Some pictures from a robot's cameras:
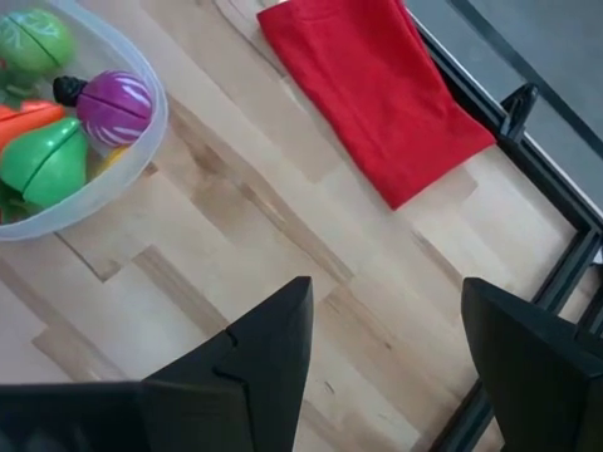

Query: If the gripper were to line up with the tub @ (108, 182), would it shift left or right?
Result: left
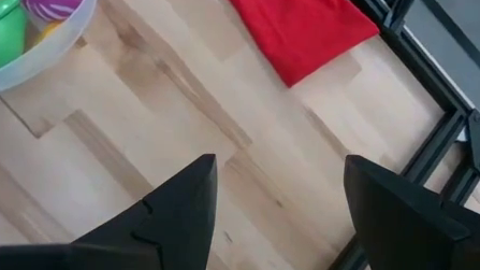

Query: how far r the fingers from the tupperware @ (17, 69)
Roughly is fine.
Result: ~26 centimetres
